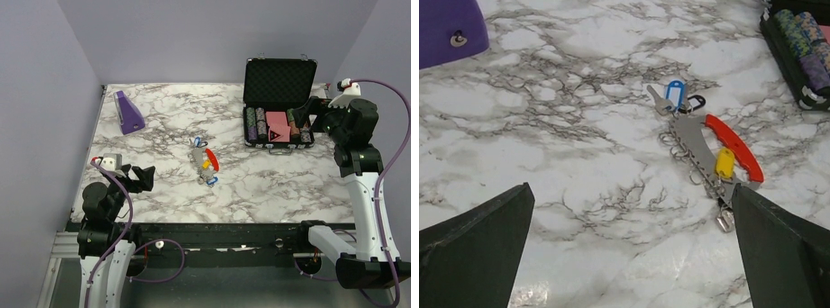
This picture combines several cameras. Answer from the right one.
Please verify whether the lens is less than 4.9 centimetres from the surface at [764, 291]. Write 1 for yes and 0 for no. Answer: 0
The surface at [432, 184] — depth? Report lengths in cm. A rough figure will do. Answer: 37 centimetres
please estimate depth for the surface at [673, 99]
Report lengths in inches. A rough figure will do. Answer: 19 inches
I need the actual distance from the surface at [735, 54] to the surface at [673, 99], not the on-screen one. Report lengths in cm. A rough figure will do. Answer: 17 centimetres
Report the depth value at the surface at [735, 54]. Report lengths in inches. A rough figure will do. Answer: 23 inches
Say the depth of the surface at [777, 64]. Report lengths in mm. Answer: 585 millimetres
